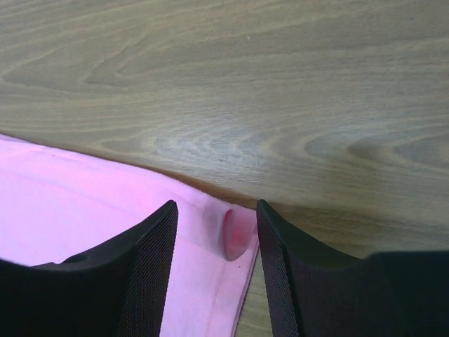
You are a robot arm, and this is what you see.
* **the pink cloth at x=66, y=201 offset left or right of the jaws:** Left by 14.8 centimeters
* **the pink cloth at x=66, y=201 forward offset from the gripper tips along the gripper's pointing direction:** 6.7 centimeters
